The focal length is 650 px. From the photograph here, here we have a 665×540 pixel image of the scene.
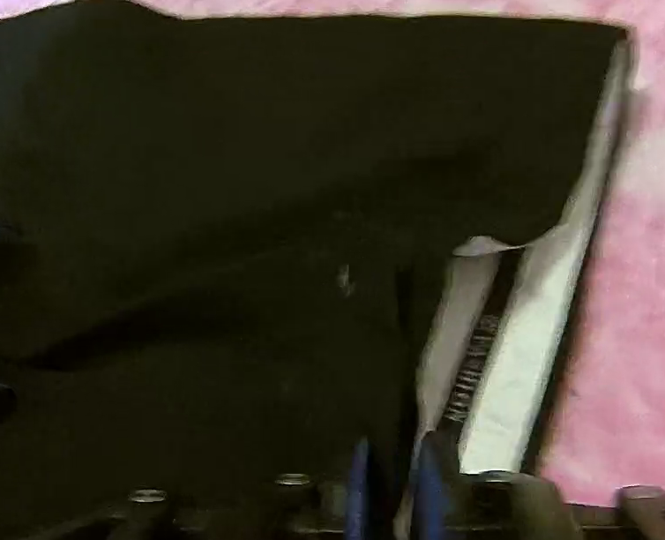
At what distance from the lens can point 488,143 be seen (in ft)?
0.609

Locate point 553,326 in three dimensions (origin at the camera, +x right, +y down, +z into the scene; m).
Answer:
(0.056, 0.014, 0.164)

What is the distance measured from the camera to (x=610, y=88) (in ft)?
0.640

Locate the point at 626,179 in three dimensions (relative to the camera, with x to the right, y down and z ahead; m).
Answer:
(0.087, -0.028, 0.185)

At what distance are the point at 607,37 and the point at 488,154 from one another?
71mm

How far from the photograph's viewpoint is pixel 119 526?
0.270 feet

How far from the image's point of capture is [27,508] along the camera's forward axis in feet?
0.565

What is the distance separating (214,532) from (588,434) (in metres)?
0.105

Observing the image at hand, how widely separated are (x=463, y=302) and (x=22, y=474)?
13.5cm

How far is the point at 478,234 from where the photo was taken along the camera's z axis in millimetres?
170

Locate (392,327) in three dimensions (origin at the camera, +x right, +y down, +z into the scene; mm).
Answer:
(14, 14, 160)

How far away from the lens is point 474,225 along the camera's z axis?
0.561 ft

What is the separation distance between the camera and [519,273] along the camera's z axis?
0.171m

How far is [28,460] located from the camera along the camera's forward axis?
180 millimetres

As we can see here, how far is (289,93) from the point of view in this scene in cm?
23.1
